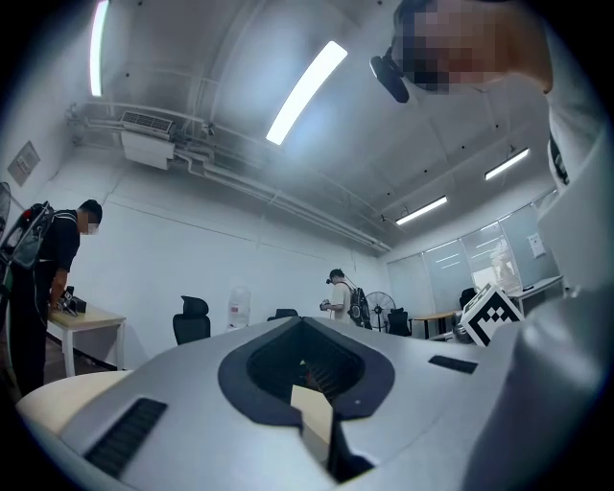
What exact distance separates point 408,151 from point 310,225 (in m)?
2.671

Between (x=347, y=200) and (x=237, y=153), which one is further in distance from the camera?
(x=347, y=200)

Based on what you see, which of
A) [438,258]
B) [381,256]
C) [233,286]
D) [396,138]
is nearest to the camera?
[233,286]

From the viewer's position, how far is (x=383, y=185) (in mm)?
3183

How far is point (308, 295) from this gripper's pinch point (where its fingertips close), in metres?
2.540

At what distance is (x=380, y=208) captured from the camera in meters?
3.756

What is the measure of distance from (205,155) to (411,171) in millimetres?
4074

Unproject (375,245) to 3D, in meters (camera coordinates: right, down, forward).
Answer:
(2.012, -0.005, 3.884)

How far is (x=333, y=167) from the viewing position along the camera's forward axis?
277.2 cm

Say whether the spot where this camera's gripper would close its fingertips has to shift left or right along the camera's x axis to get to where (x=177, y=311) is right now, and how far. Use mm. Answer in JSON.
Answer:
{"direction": "left", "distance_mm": 1536}

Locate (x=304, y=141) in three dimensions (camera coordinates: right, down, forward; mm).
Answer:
(-11, -1877, 2247)

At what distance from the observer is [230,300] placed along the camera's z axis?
1633 millimetres

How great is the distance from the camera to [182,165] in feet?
5.756

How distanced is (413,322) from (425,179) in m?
3.641

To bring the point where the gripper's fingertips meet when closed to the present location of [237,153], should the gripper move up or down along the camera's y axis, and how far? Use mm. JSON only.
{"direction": "up", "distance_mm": 1497}

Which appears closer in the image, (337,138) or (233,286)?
(233,286)

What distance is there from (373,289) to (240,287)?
3.550 m

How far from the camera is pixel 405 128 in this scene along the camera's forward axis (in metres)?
1.860

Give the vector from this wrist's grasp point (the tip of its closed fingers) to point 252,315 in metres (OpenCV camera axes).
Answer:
(-0.742, 0.927, 1.731)

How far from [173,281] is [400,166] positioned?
4.538 m

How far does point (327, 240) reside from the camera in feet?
11.057

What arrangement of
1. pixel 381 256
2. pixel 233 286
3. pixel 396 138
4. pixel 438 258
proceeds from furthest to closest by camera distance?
pixel 381 256
pixel 438 258
pixel 396 138
pixel 233 286

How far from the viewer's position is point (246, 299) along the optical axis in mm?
1674

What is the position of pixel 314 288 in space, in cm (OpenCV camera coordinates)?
(16.8, 79.0, 263.6)

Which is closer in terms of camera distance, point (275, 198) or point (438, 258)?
point (275, 198)

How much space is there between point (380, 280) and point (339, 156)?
3.717 m

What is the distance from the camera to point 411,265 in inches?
141.41
